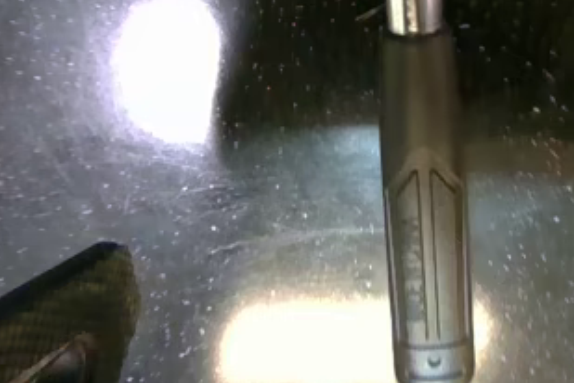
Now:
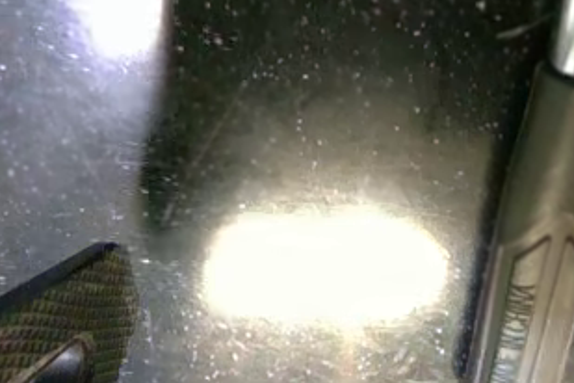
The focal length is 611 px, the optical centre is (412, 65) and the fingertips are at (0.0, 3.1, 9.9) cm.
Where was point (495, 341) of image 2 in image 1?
[400, 276]
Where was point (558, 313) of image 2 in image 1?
[443, 239]
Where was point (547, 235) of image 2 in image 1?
[414, 169]
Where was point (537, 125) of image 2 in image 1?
[388, 80]
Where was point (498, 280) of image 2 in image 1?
[391, 220]
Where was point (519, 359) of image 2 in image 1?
[422, 289]
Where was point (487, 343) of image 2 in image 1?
[396, 281]
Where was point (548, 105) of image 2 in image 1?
[392, 61]
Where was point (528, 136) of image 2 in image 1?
[385, 92]
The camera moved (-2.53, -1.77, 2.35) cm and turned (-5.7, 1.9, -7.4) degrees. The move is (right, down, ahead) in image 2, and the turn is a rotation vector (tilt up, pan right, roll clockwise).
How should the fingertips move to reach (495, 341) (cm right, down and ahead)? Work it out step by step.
Same point in image 1: (400, 276)
Lens distortion: small
Without the rotation = (400, 276) rotated by (5.7, -1.9, 7.4) degrees = (358, 206)
Shift in x = 358 - 495 = -137 px
Pixels from centre = 358 - 412 = -54 px
Depth = (focal length * move right - pixels from centre * move ahead) / shift = (611 * (-2.53) - (-54) * 2.35) / (-137) = (-1545.83 - (-126.9)) / (-137) = -1418.93 / (-137) = 10.4 cm
Right of the camera = (x - centre x) * depth / focal length = (495 - 412) * 10.4 / 611 = 1.4 cm
Down from the camera = (y - centre y) * depth / focal length = (341 - 65) * 10.4 / 611 = 4.7 cm
From the fingertips = (right, down, depth) - fingertips = (1.4, 4.7, 10.4) - (0.0, 3.1, 9.9) = (1.4, 1.6, 0.5) cm
Would closing now pinch that exact spot? maybe
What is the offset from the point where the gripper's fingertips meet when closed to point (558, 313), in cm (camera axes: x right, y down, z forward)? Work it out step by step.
Same point in image 1: (443, 239)
Lens distortion: small
Without the rotation = (443, 239) rotated by (5.7, -1.9, 7.4) degrees = (404, 176)
Shift in x = 404 - 558 = -154 px
Pixels from centre = 404 - 412 = -8 px
Depth = (focal length * move right - pixels from centre * move ahead) / shift = (611 * (-2.53) - (-8) * 2.35) / (-154) = (-1545.83 - (-18.8)) / (-154) = -1527.03 / (-154) = 9.9 cm
Right of the camera = (x - centre x) * depth / focal length = (558 - 412) * 9.9 / 611 = 2.4 cm
Down from the camera = (y - centre y) * depth / focal length = (313 - 65) * 9.9 / 611 = 4.0 cm
From the fingertips = (right, down, depth) - fingertips = (2.4, 4.0, 9.9) - (0.0, 3.1, 9.9) = (2.4, 0.9, 0.0) cm
Would closing now pinch that exact spot? maybe
